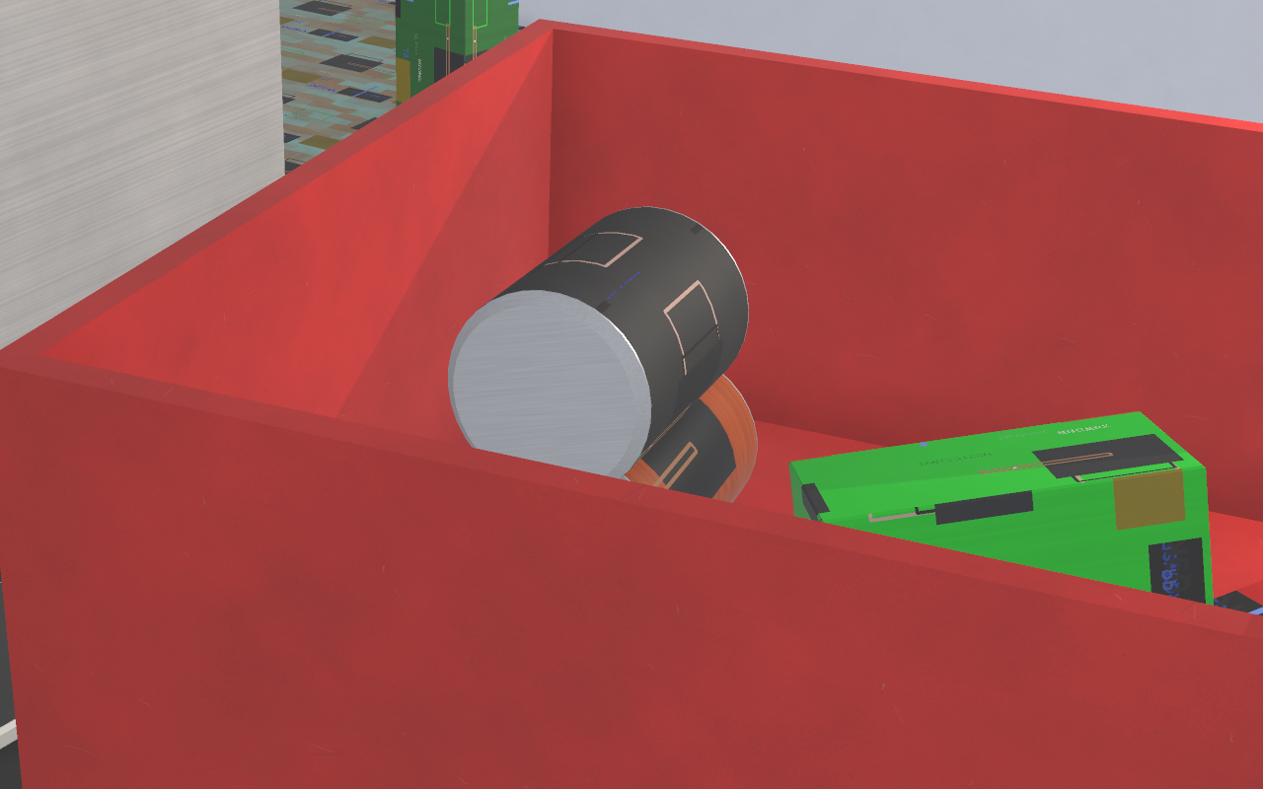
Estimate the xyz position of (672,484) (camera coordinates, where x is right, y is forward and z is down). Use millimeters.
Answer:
(15, 803, 33)

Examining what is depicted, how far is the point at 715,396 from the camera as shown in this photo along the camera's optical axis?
2.812ft

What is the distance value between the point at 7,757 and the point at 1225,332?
1.637ft

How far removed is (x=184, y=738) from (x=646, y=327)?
0.663ft

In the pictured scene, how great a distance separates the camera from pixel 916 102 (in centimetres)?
90.2

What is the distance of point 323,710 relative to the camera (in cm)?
62.8

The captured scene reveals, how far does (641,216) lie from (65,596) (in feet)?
0.85

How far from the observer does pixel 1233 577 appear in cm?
87.6

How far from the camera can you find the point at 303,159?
4.06 meters

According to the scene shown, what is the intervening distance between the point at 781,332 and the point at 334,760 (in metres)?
0.39

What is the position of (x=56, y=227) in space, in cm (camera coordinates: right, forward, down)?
(-32.2, 123.0, -9.4)

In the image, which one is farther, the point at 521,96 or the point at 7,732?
the point at 521,96

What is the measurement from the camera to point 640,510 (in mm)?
561

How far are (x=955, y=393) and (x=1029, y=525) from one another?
20.7 cm

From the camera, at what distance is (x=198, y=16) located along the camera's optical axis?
129.3 cm

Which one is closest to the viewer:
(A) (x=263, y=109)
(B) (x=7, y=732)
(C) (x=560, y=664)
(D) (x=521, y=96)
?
(C) (x=560, y=664)

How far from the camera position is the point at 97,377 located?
61.8 centimetres

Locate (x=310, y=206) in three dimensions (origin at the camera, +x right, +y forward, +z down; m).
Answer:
(-0.112, 0.770, -0.066)

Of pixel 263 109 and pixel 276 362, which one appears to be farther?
pixel 263 109

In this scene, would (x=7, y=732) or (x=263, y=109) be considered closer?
(x=7, y=732)

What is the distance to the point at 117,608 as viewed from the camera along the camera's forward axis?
64.1 cm

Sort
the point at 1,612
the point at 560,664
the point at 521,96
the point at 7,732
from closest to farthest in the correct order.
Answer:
the point at 560,664
the point at 7,732
the point at 1,612
the point at 521,96

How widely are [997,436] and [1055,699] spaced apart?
27.4 cm
